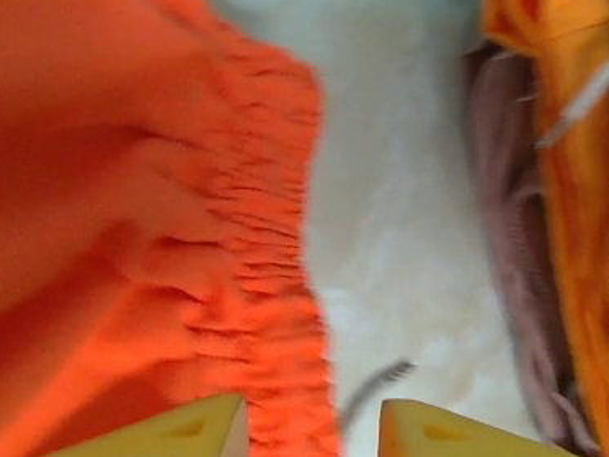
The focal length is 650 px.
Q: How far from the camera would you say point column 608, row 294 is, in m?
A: about 0.259 m
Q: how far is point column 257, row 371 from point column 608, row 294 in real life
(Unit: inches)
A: about 6.6 in
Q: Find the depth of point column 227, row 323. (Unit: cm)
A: about 15.6 cm
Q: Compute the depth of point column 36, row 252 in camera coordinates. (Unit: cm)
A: about 12.6 cm
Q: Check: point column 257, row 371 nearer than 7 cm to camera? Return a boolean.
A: false
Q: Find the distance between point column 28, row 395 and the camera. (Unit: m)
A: about 0.126 m
